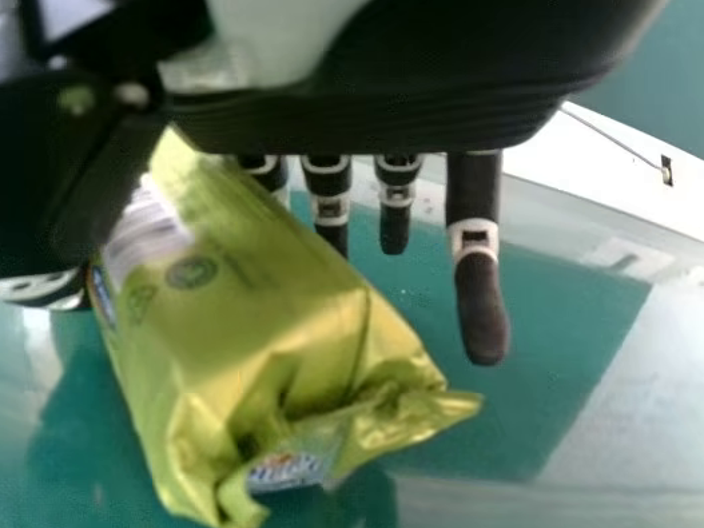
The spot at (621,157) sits 57.8 centimeters from the camera.
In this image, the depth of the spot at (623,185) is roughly 57.4 centimeters.
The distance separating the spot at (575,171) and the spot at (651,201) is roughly 11.7 centimeters.
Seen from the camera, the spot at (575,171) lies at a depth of 57.0 centimeters.
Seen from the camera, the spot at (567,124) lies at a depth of 57.3 centimeters.
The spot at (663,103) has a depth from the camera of 61.3 centimeters.
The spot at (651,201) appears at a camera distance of 57.8 centimeters.
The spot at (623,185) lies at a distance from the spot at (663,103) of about 16.7 centimeters.
